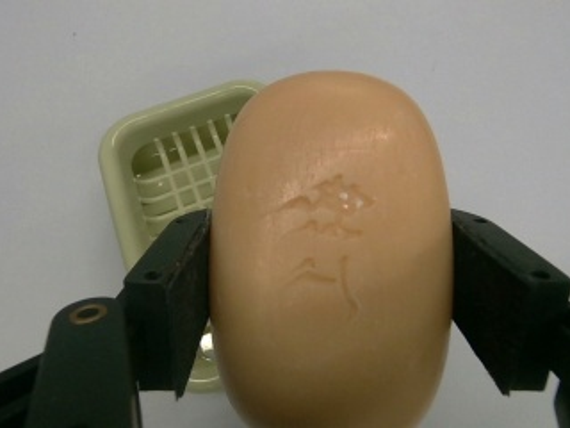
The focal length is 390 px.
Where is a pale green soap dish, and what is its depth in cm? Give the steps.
Pixel: (161, 152)
Edge pixels: (110, 205), (260, 89)
Apparent size = √((260 − 110)² + (205 − 89)²) = 190 px
Physical size ≈ 8.3 cm
Distance from the camera = focal length × physical size / apparent size = 390 × 8.3 / 190 = 17.0 cm
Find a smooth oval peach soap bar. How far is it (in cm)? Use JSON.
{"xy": [330, 288], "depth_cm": 7.5}
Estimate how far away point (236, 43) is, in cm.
22.6
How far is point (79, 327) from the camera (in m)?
0.062
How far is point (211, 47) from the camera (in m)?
0.226
